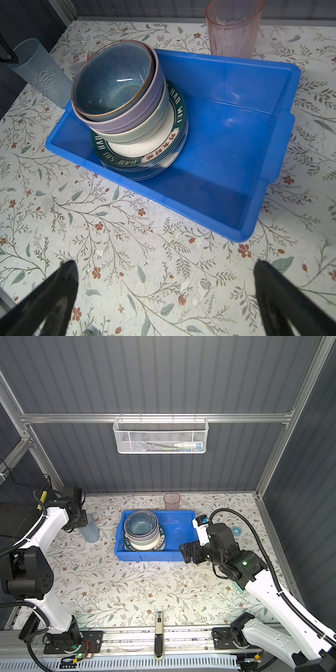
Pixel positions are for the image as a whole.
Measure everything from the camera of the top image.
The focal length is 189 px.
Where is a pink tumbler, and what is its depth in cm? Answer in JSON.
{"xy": [233, 28], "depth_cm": 26.9}
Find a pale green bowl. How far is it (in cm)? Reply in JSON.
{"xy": [149, 131], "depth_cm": 31.1}
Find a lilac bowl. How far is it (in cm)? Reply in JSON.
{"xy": [141, 117], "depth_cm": 27.8}
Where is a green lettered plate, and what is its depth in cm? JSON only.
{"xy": [130, 163], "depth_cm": 34.0}
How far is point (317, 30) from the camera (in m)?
0.390
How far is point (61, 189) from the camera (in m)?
0.417
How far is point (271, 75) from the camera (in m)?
0.281
